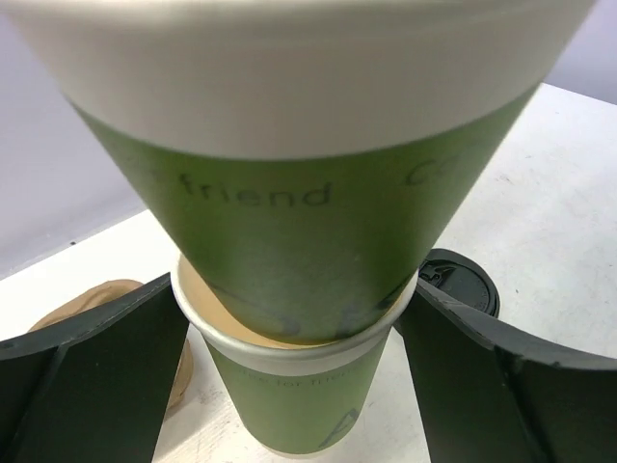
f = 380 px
Which would be the incorrect pick if the instruction was 'take the one on the right in this view', the outer cup @ 299,397 or the brown pulp cup carrier @ 108,291?
=> the brown pulp cup carrier
Counting the brown pulp cup carrier @ 108,291 and the outer cup @ 299,397, how many lie further right in the image than the outer cup @ 299,397: none or one?
=> none
Reading the photo as a north-up map, which of the brown pulp cup carrier @ 108,291 or the lidless green cup @ 305,140 would you reach first when walking in from its northern edge?
=> the lidless green cup
Suppose scene points in front of the lens get negative z values. Which object's z is the maximum of the two, the outer cup @ 299,397 or the brown pulp cup carrier @ 108,291?
=> the outer cup
